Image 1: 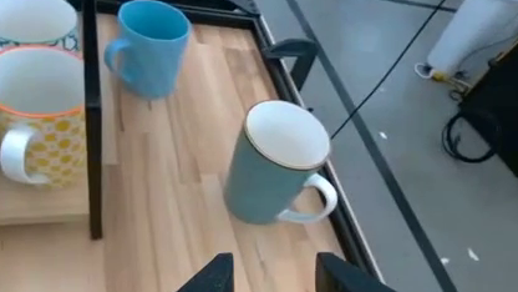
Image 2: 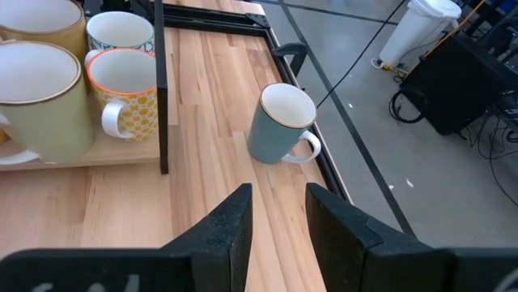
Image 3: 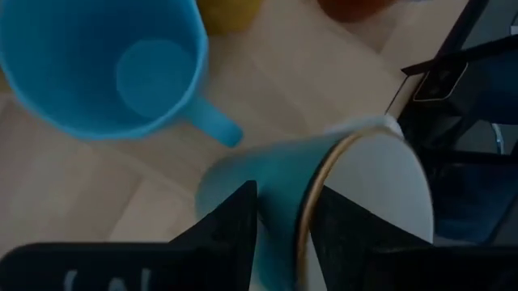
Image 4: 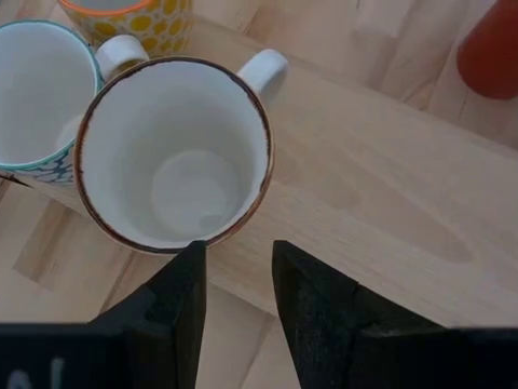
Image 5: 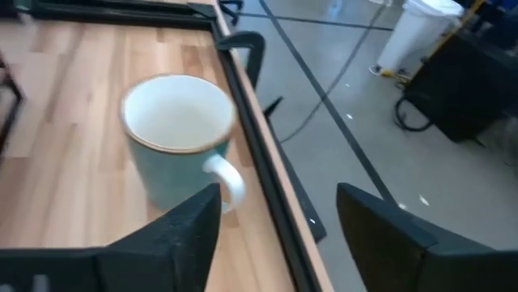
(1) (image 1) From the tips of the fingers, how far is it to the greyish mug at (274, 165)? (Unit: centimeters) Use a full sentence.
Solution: The greyish mug at (274, 165) sits 28.3 cm from the gripper's fingertips.
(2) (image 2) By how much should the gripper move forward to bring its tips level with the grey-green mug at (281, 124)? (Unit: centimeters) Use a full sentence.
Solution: Depth-wise, along the approach, the grey-green mug at (281, 124) lies in front of the fingers by 27.6 cm.
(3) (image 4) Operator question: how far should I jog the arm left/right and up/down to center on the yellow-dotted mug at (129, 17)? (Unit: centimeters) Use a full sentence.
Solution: The horizontal and vertical correction to target the yellow-dotted mug at (129, 17) is 5.6 cm left and 8.4 cm up.
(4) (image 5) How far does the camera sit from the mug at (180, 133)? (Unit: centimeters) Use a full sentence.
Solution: The mug at (180, 133) appears at a camera distance of 20.7 cm.
